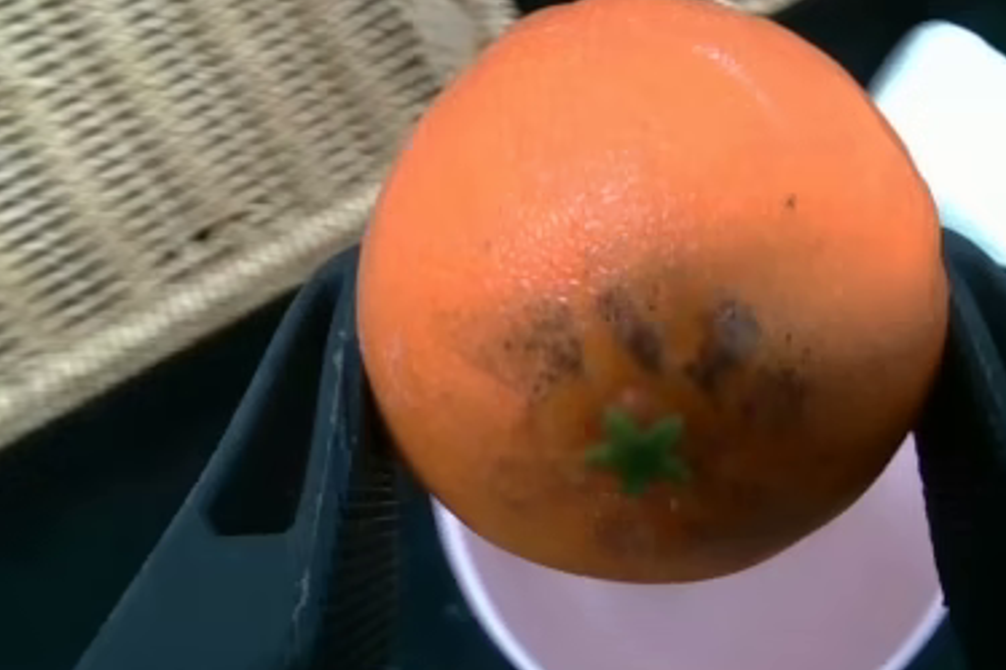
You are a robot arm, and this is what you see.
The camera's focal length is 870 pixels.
Does moving the orange at 653,285 to where the bowl at 712,665 is mean moving it farther from the camera or closer to the camera? Return JSON.
=> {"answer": "farther"}
If someone slid the bowl at 712,665 over to the orange at 653,285, would it travel up or down in the frame? Return JSON.
=> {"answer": "up"}
if the fingers only open to 4.2 centimetres, is the orange at 653,285 narrow enough for them? Return JSON.
=> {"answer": false}
